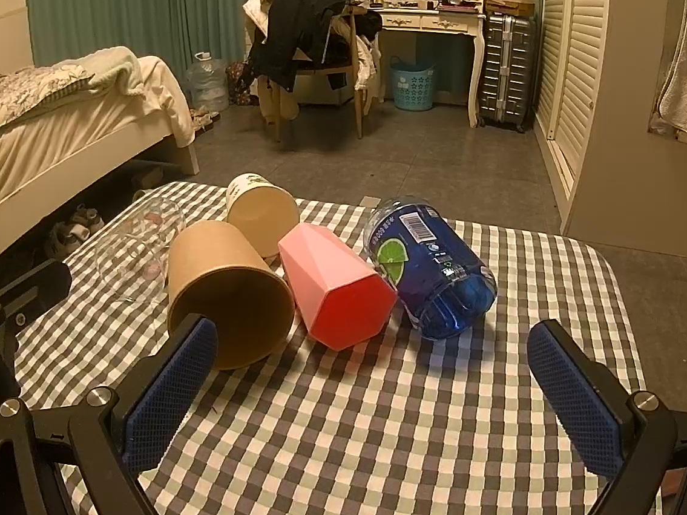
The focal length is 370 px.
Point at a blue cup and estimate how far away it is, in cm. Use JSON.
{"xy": [432, 268], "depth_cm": 25.1}
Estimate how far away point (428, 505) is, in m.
0.160
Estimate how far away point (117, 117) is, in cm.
115.7
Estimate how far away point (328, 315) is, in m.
0.239
